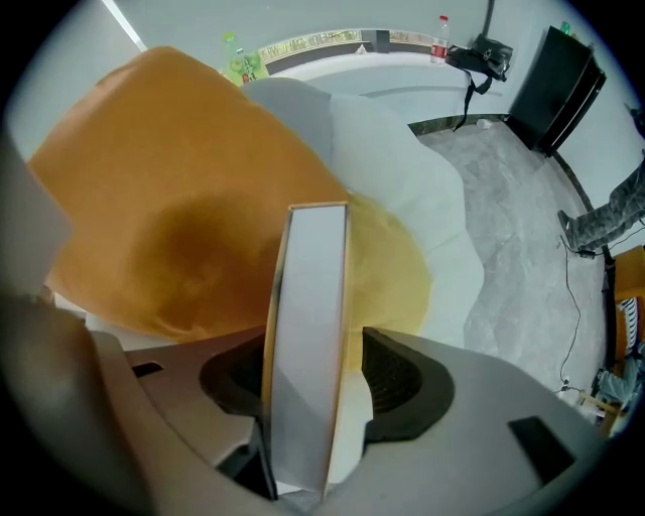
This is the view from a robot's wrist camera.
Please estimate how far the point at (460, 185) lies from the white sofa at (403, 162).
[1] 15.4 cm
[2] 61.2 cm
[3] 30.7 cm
1

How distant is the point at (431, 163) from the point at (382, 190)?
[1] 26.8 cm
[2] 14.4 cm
2

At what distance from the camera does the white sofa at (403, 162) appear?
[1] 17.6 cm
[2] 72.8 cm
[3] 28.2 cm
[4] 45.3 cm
3

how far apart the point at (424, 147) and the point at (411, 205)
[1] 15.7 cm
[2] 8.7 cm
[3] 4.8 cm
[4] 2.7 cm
1

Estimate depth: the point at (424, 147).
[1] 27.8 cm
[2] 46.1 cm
1

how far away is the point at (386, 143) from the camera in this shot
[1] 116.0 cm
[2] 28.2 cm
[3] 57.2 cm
2

